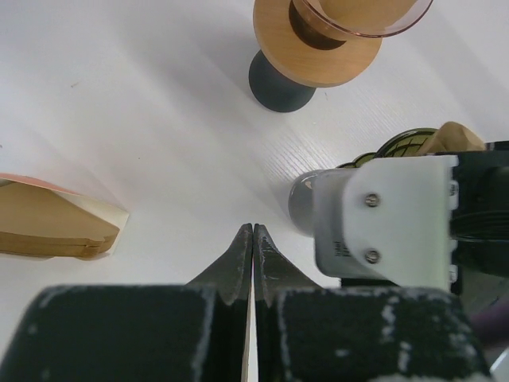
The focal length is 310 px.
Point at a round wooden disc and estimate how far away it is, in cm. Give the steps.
Pixel: (310, 67)
Endpoints: (254, 24), (362, 70)
Span in the image = sqrt((362 - 254)^2 + (70 - 24)^2) = 117 px
Actual span: about 10.5 cm
Depth = focal length * actual span / span in the image = 310 * 10.5 / 117 = 27.8 cm
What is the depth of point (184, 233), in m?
0.382
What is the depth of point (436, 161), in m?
0.102
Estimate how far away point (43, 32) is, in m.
0.363
